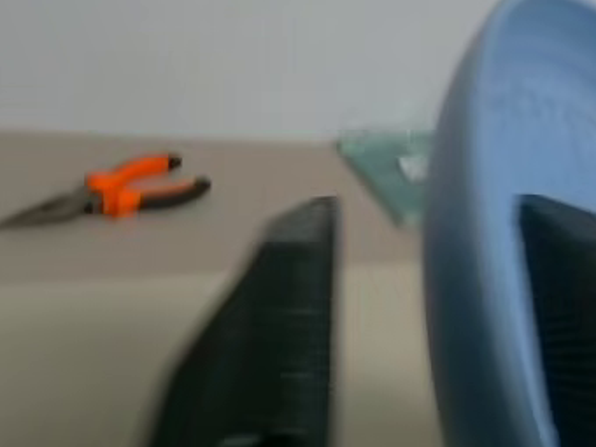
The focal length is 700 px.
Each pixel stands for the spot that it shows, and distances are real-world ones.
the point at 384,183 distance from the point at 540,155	0.47 m.
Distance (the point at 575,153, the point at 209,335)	0.13 m.
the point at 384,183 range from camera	0.62 m.
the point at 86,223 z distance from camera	0.47 m.
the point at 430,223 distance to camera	0.09 m.
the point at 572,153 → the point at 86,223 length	0.37 m.
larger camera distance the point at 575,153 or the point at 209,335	The point at 575,153.
